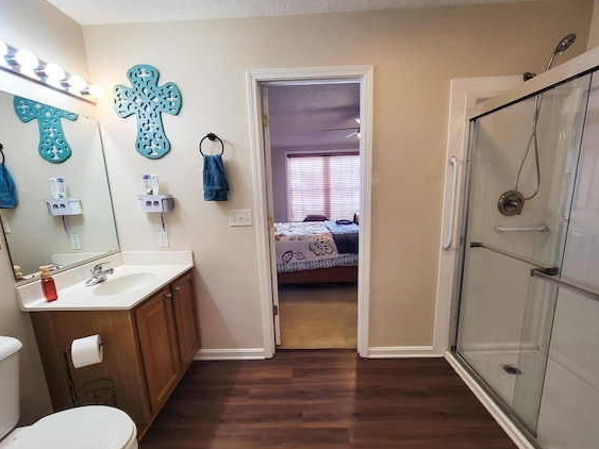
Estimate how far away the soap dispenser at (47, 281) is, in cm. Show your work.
Endpoints: (44, 265), (52, 301)
Actual span ≈ 19.7 cm
Span in pixels = √((52 - 44)² + (301 - 265)²) = 37 px
Focal length ≈ 270 px
Depth = focal length · actual span / span in pixels = 270 · 19.7 / 37 = 143.8 cm
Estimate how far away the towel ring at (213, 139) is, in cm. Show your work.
Endpoints: (198, 144), (224, 144)
Actual span ≈ 17.8 cm
Span in pixels = 224 - 198 = 26 px
Depth = focal length · actual span / span in pixels = 270 · 17.8 / 26 = 184.8 cm
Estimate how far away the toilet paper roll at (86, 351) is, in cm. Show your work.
Endpoints: (70, 356), (102, 348)
Actual span ≈ 15.5 cm
Span in pixels = √((102 - 70)² + (356 - 348)²) = 33 px
Depth = focal length · actual span / span in pixels = 270 · 15.5 / 33 = 126.8 cm
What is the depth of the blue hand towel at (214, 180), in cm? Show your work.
Endpoints: (215, 154), (216, 201)
Actual span ≈ 32.3 cm
Span in pixels = √((216 - 215)² + (201 - 154)²) = 47 px
Depth = focal length · actual span / span in pixels = 270 · 32.3 / 47 = 185.6 cm
